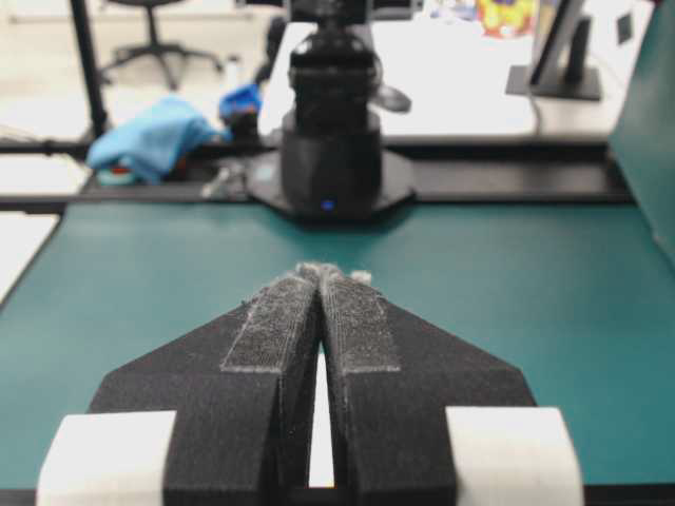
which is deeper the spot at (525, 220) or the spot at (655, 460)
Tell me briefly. My answer is the spot at (525, 220).
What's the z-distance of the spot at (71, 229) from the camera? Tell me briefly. The spot at (71, 229) sits about 77.0 centimetres away.
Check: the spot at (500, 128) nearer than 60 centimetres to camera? No
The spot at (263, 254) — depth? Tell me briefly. The spot at (263, 254) sits about 73.4 centimetres away.
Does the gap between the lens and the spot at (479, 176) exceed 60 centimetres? Yes
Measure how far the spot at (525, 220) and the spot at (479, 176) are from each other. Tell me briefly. They're about 12.6 centimetres apart.
